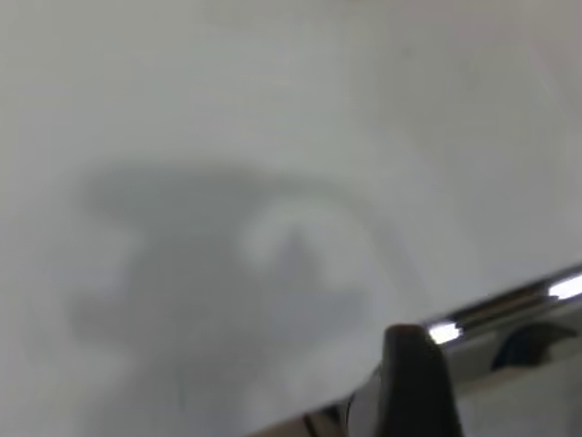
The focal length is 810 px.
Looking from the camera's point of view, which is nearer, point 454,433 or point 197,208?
point 454,433

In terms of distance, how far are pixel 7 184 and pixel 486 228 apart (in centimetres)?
27.2

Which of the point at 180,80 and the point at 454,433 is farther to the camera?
the point at 180,80

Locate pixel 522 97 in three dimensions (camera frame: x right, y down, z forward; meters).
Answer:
(0.134, -0.070, 0.474)

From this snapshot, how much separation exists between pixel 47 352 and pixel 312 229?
163mm

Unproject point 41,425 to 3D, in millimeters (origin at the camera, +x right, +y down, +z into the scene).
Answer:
(-138, 115, 458)

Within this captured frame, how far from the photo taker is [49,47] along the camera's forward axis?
447 millimetres

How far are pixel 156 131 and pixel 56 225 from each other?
0.250 feet

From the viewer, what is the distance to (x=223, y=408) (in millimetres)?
466

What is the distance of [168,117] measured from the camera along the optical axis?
1.495 ft

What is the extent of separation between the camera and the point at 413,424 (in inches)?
3.85

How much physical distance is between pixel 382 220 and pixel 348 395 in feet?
0.336

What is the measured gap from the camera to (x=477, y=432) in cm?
80.1

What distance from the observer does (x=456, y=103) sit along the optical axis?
470 millimetres

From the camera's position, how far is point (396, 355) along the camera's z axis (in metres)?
0.115

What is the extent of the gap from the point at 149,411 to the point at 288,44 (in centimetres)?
22.1

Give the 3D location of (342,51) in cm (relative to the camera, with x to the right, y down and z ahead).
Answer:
(3.0, -9.6, 46.3)

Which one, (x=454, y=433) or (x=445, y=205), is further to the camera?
(x=445, y=205)

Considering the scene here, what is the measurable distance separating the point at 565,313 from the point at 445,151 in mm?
587

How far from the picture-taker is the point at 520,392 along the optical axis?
2.678 ft

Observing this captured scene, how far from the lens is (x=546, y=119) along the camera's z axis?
1.560 ft
